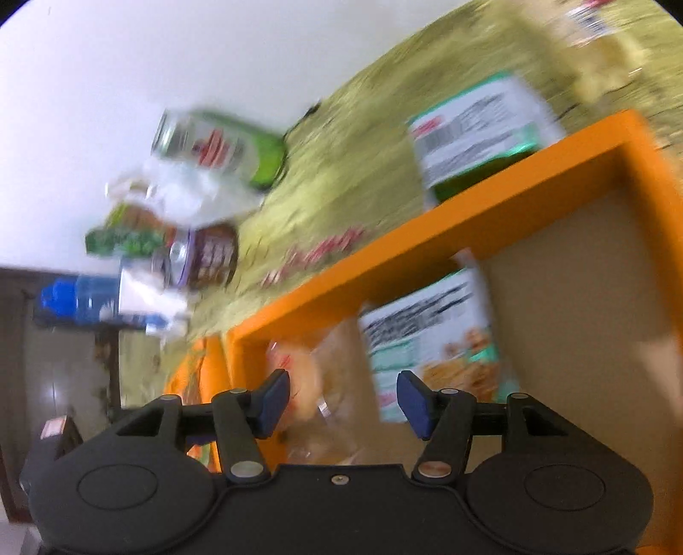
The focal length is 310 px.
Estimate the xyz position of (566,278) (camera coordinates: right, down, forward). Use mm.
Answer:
(125, -11, 147)

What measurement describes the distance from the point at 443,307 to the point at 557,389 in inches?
3.32

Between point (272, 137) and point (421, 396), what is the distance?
38.1 centimetres

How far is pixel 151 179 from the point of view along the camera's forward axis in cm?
33.0

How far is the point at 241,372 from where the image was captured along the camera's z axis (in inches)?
12.11

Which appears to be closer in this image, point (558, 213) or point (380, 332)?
point (558, 213)

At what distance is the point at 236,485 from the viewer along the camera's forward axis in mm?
50

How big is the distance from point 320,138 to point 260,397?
29.1 centimetres

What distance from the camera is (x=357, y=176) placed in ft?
0.883

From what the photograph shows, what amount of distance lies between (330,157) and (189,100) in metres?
0.187

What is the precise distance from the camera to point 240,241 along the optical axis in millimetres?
409

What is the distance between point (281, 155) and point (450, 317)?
0.305 meters

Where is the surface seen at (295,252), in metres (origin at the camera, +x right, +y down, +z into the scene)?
(-0.048, -0.048, 0.321)

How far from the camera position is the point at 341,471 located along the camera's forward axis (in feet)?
0.180

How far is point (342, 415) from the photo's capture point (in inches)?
10.10

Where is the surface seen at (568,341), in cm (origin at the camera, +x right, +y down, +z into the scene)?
(12.5, 2.4, 14.4)

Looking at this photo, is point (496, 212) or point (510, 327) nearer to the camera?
point (496, 212)

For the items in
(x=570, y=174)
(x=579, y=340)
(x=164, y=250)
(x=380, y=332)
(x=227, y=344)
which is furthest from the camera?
(x=164, y=250)

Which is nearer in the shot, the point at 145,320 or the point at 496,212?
the point at 496,212

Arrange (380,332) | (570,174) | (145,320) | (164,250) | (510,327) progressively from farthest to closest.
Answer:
1. (145,320)
2. (164,250)
3. (380,332)
4. (510,327)
5. (570,174)

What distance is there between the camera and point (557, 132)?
14.9 centimetres

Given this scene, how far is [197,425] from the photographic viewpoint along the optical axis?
0.278ft

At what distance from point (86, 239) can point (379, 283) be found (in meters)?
0.630
